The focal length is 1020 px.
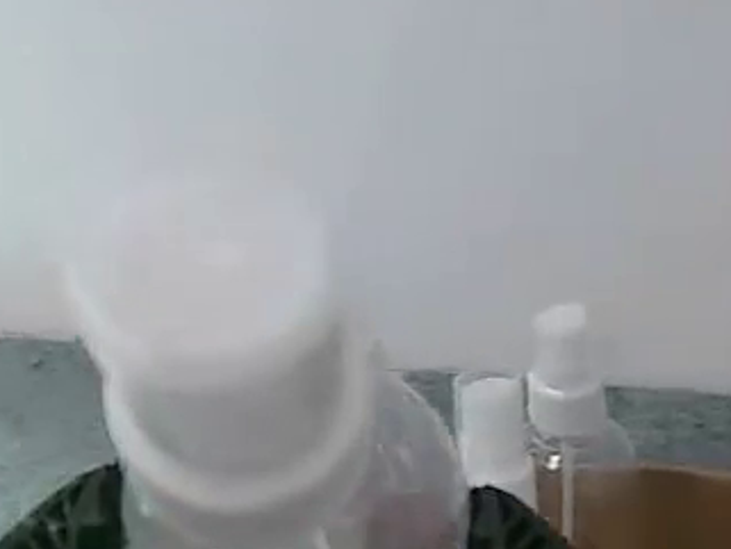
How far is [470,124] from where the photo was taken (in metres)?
0.59

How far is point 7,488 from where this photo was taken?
1.883ft

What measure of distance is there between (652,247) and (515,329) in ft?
0.34

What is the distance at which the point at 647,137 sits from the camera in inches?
21.61

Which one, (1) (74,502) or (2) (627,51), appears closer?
(1) (74,502)

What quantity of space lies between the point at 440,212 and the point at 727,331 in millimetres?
175

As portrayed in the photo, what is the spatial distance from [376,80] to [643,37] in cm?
15.0

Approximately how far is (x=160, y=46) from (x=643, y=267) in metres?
0.32

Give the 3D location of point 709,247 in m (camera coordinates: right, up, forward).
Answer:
(0.185, 0.015, 0.565)

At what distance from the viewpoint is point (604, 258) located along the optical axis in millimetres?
594

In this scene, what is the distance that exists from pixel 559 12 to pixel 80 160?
0.35 meters

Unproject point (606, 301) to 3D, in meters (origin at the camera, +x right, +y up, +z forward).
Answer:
(0.141, -0.016, 0.607)

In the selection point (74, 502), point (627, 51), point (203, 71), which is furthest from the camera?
point (203, 71)

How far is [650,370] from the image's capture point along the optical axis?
61.5cm

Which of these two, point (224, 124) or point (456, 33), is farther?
point (224, 124)

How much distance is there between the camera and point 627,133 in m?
0.55

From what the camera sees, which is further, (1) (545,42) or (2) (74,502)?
(1) (545,42)

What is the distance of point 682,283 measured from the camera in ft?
1.91

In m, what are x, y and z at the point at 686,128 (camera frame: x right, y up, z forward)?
(0.164, 0.075, 0.539)

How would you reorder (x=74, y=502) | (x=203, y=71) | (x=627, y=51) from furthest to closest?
1. (x=203, y=71)
2. (x=627, y=51)
3. (x=74, y=502)

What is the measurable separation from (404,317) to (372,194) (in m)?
0.09

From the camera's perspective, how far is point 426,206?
624 millimetres

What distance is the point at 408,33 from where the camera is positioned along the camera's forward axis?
574 millimetres
